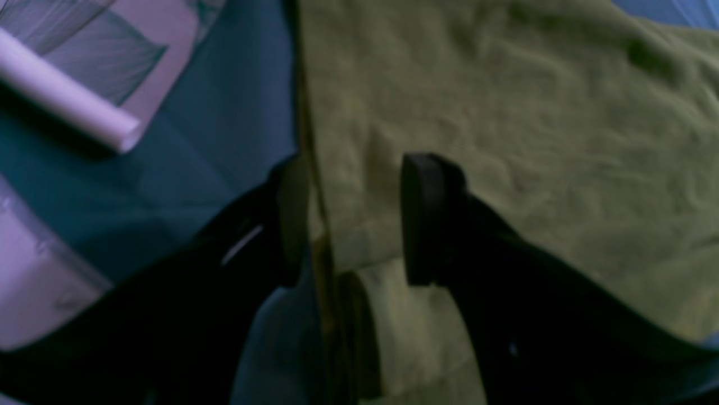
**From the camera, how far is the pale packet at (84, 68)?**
I'd estimate 5.3 in.

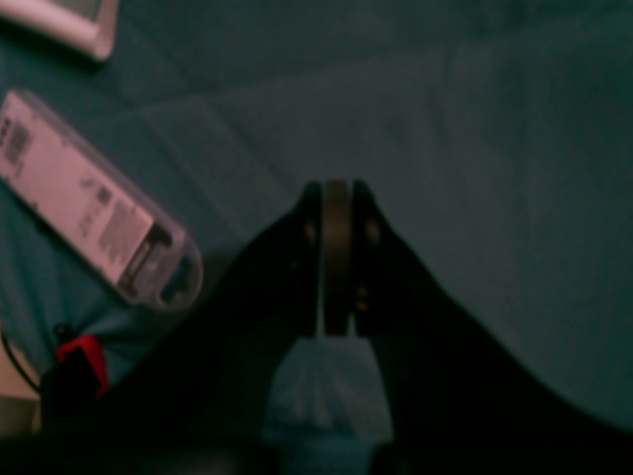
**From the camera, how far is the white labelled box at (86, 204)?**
I'd estimate 7.5 in.

